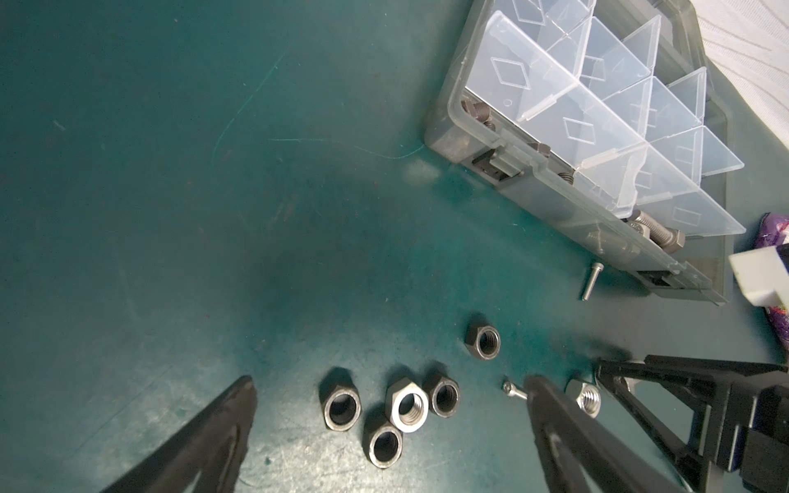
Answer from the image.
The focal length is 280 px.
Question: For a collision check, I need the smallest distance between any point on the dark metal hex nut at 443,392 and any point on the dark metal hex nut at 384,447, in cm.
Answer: approx. 2.2cm

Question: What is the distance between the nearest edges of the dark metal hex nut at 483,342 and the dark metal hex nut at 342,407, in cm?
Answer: approx. 8.0cm

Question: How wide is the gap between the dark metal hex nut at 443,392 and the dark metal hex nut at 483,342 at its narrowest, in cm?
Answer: approx. 2.3cm

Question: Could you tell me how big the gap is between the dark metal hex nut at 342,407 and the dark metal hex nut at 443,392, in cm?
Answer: approx. 4.4cm

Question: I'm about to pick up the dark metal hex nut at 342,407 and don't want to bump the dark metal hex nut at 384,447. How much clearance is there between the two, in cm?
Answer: approx. 1.2cm

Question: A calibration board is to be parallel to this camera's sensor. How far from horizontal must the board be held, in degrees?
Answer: approx. 23 deg

